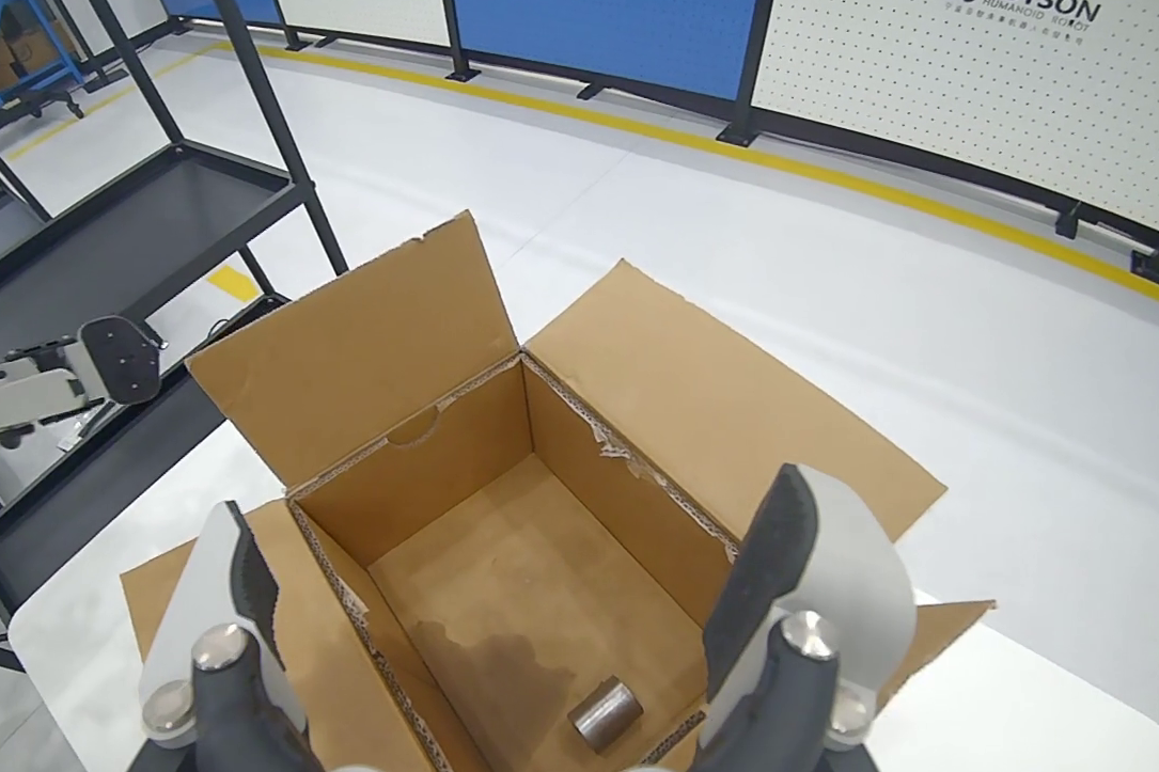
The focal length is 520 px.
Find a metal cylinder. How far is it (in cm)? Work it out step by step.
Location: (605, 715)
Endpoints: (580, 737), (630, 691)
Apparent size = sqrt((630 - 580)^2 + (737 - 691)^2) = 68 px
True size ≈ 5.1 cm
Depth = focal length * true size / apparent size = 520 * 5.1 / 68 = 39.0 cm
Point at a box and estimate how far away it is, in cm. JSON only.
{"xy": [413, 481], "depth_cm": 47.2}
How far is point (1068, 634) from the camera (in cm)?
97.4
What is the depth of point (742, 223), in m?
1.762
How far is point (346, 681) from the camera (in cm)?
31.5
